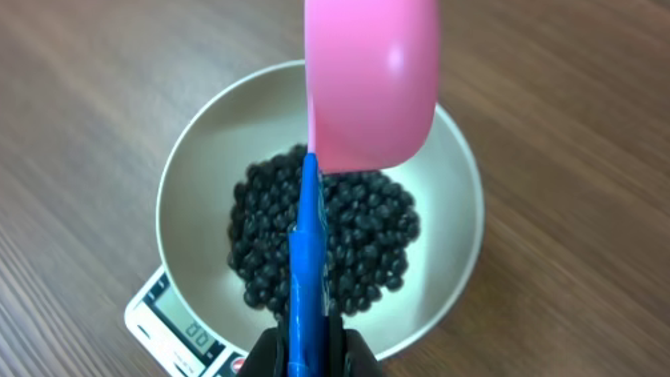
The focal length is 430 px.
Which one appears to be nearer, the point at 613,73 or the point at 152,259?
the point at 152,259

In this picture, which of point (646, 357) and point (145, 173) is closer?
point (646, 357)

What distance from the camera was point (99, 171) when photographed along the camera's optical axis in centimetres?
34.7

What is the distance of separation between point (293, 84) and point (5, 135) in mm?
286

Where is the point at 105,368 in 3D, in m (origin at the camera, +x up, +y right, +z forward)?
(-0.127, -0.162, 0.295)

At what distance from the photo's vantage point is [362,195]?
0.277 meters

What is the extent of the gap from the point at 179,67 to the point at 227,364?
0.837ft

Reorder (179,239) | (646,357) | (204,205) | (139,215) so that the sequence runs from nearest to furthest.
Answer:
1. (179,239)
2. (204,205)
3. (646,357)
4. (139,215)

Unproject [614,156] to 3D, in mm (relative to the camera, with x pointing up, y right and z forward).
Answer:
(24, 210, 333)

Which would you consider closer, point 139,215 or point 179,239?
point 179,239

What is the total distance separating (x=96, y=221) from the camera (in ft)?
1.090

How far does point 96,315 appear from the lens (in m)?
0.308

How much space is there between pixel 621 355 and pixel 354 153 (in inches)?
10.61

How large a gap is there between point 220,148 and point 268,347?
198 mm

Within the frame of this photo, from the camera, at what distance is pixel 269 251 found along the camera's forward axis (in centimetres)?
26.8

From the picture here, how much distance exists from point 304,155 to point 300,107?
0.035m

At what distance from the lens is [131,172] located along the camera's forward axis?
1.133ft

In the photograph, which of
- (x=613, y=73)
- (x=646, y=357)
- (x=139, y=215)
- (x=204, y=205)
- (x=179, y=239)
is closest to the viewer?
(x=179, y=239)

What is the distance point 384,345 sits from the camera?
20.5cm

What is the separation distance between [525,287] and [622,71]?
0.652 ft

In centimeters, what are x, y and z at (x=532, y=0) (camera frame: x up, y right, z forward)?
(16.4, 17.2, 38.5)

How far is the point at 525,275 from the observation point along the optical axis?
30.6 centimetres

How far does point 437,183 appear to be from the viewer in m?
0.258
